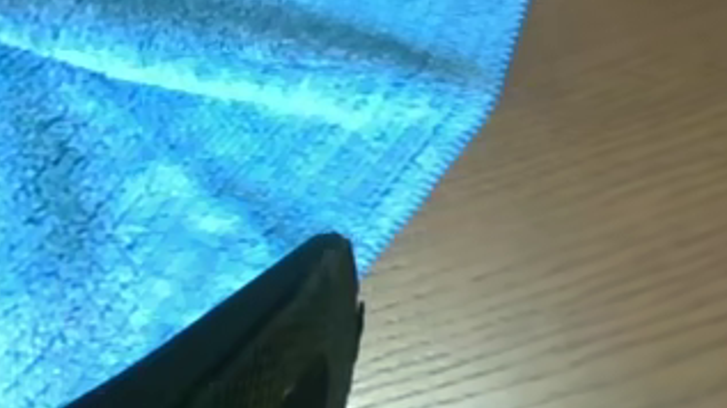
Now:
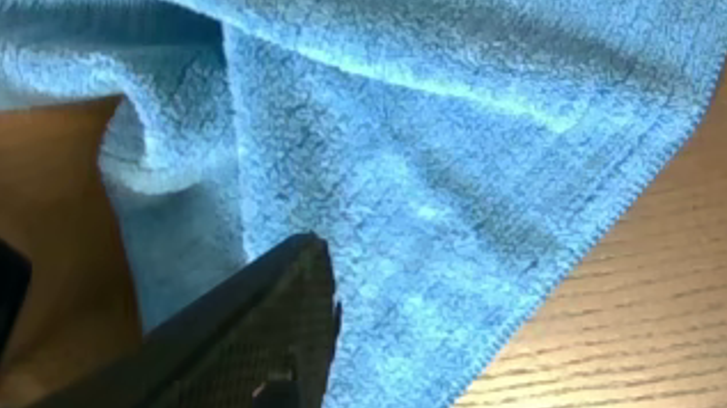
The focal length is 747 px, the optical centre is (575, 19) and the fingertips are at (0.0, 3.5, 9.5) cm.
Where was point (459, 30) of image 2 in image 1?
[246, 29]
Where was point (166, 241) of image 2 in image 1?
out of view
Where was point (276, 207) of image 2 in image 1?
[25, 234]
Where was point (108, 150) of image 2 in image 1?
out of view
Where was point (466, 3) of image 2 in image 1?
[252, 2]
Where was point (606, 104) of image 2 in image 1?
[401, 97]
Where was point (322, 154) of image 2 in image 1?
[82, 171]
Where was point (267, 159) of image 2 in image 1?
[13, 180]
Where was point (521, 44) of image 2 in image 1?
[313, 41]
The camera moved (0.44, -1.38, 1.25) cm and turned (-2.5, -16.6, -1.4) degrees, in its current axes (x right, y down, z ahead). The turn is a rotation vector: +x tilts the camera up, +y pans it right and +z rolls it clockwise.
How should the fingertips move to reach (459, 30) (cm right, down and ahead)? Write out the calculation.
In image 1: (246, 29)
Lens distortion: small
Corrected for the turn = (246, 29) rotated by (2.5, 16.6, 1.4) degrees = (481, -8)
Disparity in y = -8 − 30 = -38 px
Pixels from centre = -8 − 19 = -27 px
Depth = (focal length × move down − pixels from centre × move ahead) / disparity = (747 × (-1.38) − (-27) × 1.25) / (-38) = (-1030.86 − (-33.75)) / (-38) = -997.11 / (-38) = 26.2 cm
Right of the camera = (x − centre x) × depth / focal length = (459 − 575) × 26.2 / 747 = -4.1 cm
Down from the camera = (y − centre y) × depth / focal length = (30 − 19) × 26.2 / 747 = 0.4 cm
Offset = (right, down, depth) − fingertips = (-4.1, 0.4, 26.2) − (0.0, 3.5, 9.5) = (-4.1, -3.1, 16.7) cm
Between the fingers? no
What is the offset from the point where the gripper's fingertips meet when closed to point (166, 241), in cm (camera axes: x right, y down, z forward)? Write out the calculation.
In image 1: out of view, so can't triangulate
Depth ≈ 28.5 cm
Right of the camera ≈ -15.8 cm
Down from the camera ≈ 8.6 cm
Offset = (right, down, depth) − fingertips = (-15.8, 8.6, 28.5) − (0.0, 3.5, 9.5) = (-15.8, 5.1, 19.0) cm
Between the fingers? no
